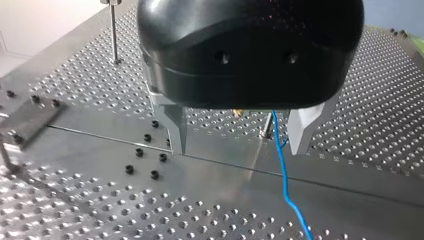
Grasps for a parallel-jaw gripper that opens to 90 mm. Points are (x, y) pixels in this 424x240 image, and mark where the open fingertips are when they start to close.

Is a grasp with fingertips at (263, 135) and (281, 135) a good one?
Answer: Yes

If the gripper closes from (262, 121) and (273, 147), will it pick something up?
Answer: Yes

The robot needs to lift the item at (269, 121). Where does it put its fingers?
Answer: [[270, 158], [290, 158]]

